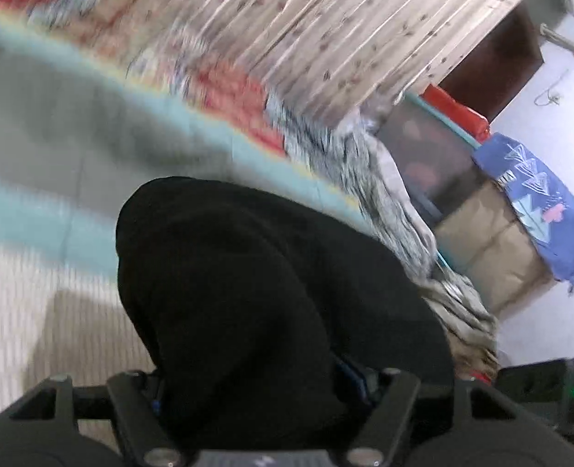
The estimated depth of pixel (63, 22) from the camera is 49.0 cm.
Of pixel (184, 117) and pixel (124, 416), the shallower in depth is pixel (124, 416).
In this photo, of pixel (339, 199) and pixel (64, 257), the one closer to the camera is pixel (64, 257).
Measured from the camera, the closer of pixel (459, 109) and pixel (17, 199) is pixel (17, 199).
